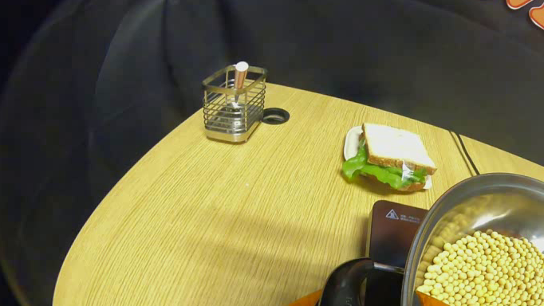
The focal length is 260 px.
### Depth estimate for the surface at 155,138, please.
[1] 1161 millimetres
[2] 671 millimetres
2

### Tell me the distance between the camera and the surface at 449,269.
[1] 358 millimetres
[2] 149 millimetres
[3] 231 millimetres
2

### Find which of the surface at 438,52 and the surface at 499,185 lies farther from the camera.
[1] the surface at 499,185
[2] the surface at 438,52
2

